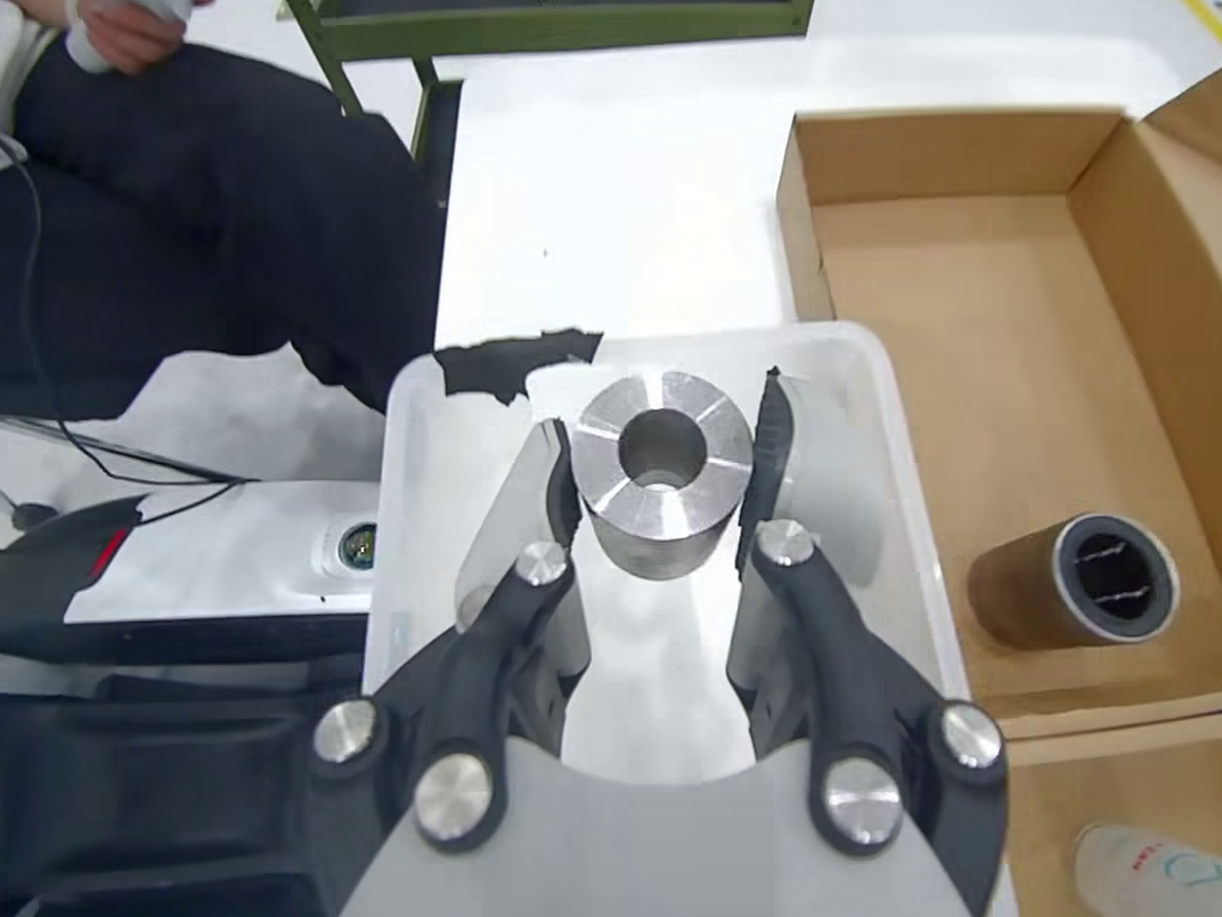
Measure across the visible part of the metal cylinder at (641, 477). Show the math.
Real size ~ 3.6 cm
Endpoints: (578, 488), (751, 460)
Size in the image = sqrt((751 - 578)**2 + (488 - 460)**2) = 175 px
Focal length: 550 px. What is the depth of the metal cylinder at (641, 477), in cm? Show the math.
Distance from the camera = focal length * real size / size in the image = 550 * 3.6 / 175 = 11.3 cm
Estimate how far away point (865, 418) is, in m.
0.219
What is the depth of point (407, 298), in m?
0.489
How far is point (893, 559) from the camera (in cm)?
19.9
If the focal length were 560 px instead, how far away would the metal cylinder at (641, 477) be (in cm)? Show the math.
Distance from the camera = focal length * real size / size in the image = 560 * 3.6 / 175 = 11.5 cm
